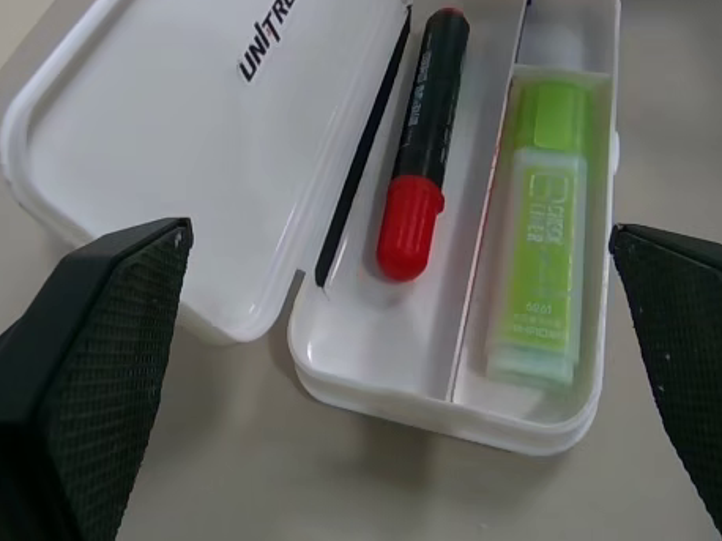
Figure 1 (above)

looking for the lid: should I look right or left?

left

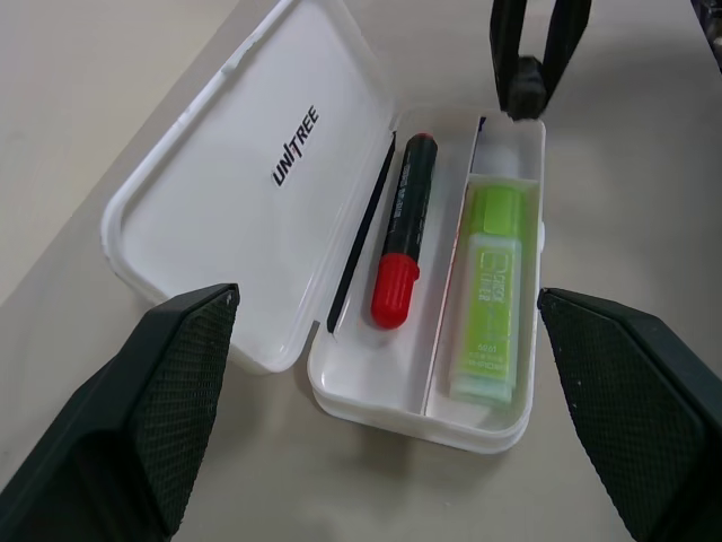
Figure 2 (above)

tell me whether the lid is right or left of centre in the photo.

left

